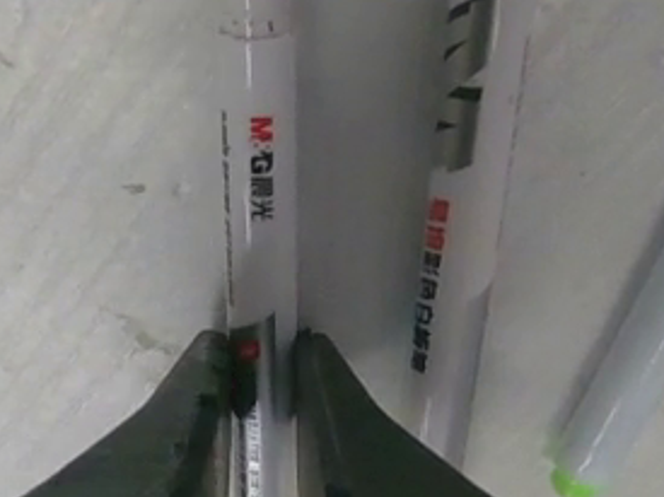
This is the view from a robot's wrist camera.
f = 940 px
<question>For this image, is pixel (546, 336) less than 22 centimeters away from the camera? Return a boolean.</question>
<answer>true</answer>
<question>How far would I have to move to get from pixel (83, 42) to pixel (37, 83) in a straight line? I need it in cm.</question>
<answer>1.0 centimeters</answer>
<question>Between pixel (406, 353) and pixel (305, 447), which is further from where the shot was taken?</question>
<answer>pixel (406, 353)</answer>
<question>Length of the straight line joining pixel (546, 336) and pixel (305, 447)? I need it in cm.</question>
<answer>4.4 centimeters</answer>
<question>What's the camera's distance to pixel (83, 42)? I need it in cm.</question>
<answer>12.5 centimeters</answer>
<question>distance camera pixel (662, 293)
I need it in cm.</question>
<answer>13.5 centimeters</answer>
<question>Checking: how far is pixel (353, 437) from pixel (662, 293)? I need it in cm.</question>
<answer>5.9 centimeters</answer>
<question>What's the distance to pixel (353, 437) from the camera position? I need it in cm.</question>
<answer>9.9 centimeters</answer>
